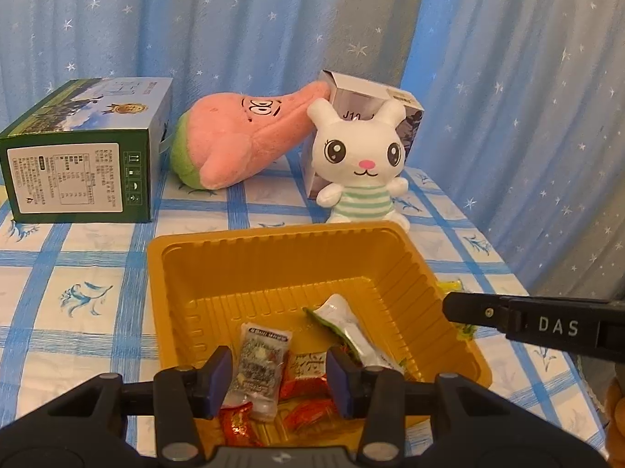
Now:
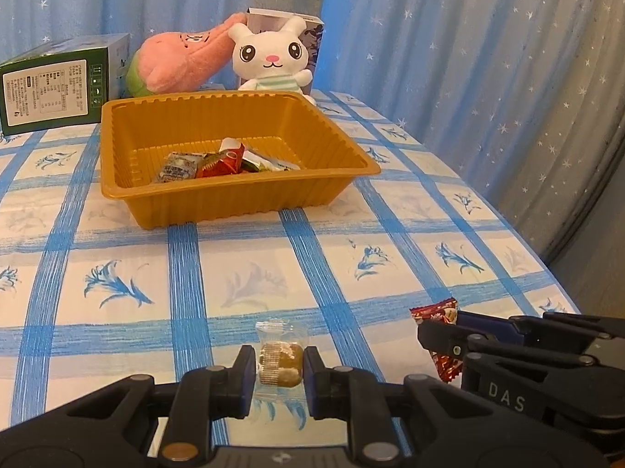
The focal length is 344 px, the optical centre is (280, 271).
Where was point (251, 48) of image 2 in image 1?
[340, 146]
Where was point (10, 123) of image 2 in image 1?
[22, 210]
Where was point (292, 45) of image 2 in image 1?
[392, 147]
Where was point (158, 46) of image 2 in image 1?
[213, 117]
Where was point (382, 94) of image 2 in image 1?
[457, 173]
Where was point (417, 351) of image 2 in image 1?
out of view
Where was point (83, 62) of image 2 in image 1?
[115, 146]
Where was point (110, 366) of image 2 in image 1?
out of view
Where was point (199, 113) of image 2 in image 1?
[279, 256]
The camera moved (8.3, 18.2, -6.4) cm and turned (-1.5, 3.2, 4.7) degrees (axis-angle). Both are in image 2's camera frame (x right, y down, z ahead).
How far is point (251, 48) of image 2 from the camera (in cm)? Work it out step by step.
Same point in image 1: (340, 146)
Lens distortion: too large to triangulate
Depth ~ 45.2 cm
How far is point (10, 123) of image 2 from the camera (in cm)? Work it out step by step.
Same point in image 1: (22, 210)
Lens distortion: too large to triangulate
Depth ~ 38.8 cm
